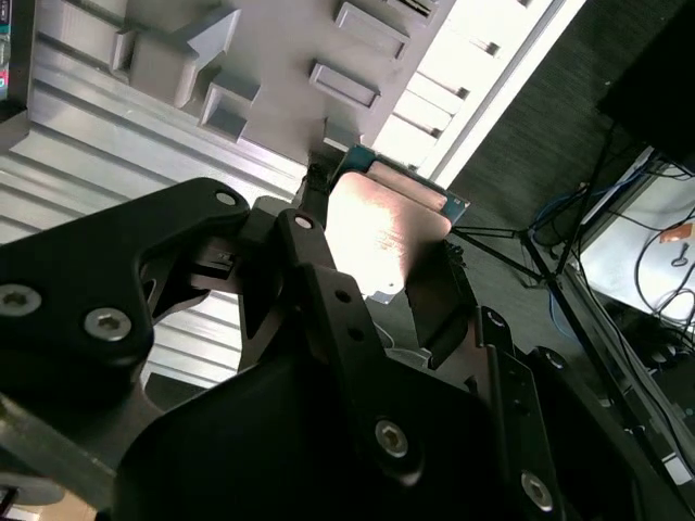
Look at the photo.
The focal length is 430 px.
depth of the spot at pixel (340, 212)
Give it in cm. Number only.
13.9
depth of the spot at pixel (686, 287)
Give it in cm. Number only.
144.8
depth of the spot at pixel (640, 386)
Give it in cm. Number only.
102.0
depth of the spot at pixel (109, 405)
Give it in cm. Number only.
6.2
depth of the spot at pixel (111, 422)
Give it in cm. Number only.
6.1
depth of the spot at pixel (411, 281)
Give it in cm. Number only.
15.8
